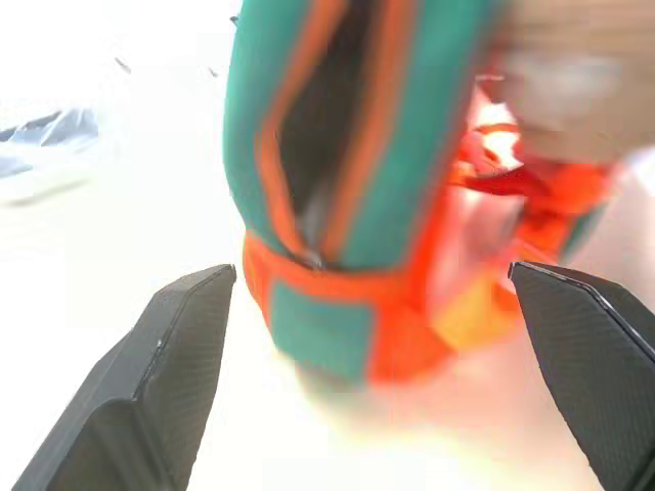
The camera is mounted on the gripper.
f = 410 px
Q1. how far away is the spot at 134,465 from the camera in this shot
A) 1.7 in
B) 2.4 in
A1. B)

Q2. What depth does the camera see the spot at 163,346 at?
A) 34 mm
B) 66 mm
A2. B)

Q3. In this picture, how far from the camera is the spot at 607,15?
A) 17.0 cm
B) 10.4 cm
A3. B)

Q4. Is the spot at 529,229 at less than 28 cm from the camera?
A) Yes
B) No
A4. A)

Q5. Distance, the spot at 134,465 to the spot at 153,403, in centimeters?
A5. 1.0 cm.

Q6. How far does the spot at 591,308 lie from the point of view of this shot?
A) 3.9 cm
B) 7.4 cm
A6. B)

